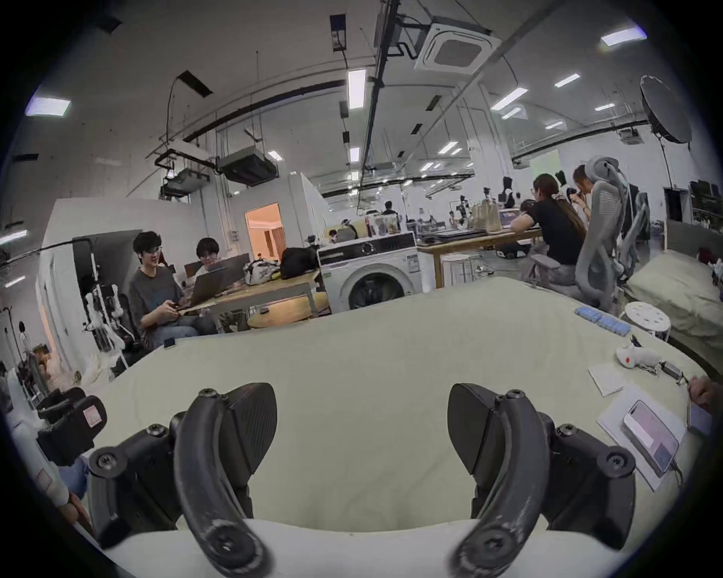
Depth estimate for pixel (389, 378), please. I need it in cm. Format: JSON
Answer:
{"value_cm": 45}
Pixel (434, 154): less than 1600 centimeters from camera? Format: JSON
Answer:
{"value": true}
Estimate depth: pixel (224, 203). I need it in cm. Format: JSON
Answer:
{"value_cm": 501}
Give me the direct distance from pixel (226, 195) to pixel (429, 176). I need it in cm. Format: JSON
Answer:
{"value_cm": 715}
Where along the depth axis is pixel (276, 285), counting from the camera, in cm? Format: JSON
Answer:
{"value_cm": 109}
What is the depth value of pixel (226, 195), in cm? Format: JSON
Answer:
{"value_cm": 508}
